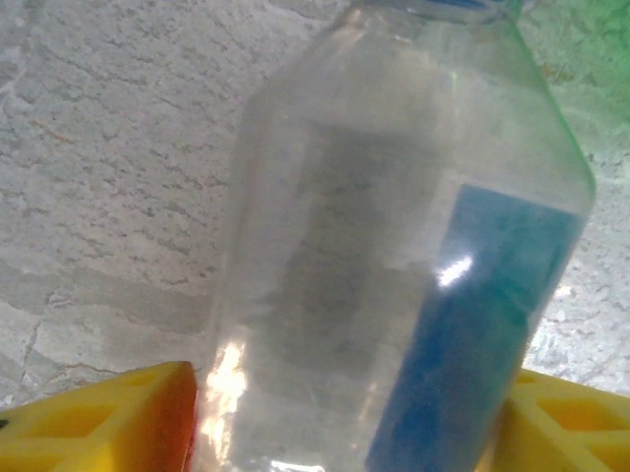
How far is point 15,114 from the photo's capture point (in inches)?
3.71

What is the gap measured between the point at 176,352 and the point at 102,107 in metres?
0.069

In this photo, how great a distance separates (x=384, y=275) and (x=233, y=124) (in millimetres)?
52

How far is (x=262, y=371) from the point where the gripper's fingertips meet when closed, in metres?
0.017

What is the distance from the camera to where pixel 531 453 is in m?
0.061

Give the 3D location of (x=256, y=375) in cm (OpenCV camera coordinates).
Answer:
(-1.6, 3.6, 9.9)

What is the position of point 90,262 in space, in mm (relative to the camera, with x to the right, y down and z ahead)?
(-63, 7, 105)

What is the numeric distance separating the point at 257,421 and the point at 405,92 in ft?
0.288

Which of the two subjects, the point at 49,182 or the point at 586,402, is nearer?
the point at 586,402

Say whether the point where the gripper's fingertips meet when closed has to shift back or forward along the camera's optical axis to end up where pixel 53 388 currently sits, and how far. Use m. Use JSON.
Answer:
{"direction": "forward", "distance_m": 0.022}

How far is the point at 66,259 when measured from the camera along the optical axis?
104 millimetres

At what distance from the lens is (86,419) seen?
71 mm

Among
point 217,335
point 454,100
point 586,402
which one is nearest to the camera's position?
point 586,402

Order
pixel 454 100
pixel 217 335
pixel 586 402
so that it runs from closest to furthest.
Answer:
pixel 586 402 < pixel 454 100 < pixel 217 335

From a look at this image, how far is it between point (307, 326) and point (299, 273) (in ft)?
0.044

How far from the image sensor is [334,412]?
9.4cm

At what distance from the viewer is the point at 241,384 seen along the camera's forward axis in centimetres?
9.9

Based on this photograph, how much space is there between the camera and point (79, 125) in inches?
3.75

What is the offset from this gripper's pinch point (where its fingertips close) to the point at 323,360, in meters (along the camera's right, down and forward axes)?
(0.000, -0.005, 0.002)

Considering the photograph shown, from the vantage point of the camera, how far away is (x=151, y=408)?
7.1 centimetres

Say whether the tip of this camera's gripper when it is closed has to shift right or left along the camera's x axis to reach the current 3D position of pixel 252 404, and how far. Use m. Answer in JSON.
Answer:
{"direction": "left", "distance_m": 0.018}

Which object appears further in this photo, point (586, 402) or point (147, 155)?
point (147, 155)

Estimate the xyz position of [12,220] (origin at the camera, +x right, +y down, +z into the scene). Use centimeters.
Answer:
(-8.2, -0.4, 10.1)

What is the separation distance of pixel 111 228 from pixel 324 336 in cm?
6.3

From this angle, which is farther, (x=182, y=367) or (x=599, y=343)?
(x=599, y=343)

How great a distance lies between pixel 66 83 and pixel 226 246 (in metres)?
0.055

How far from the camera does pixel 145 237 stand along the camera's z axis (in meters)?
0.103
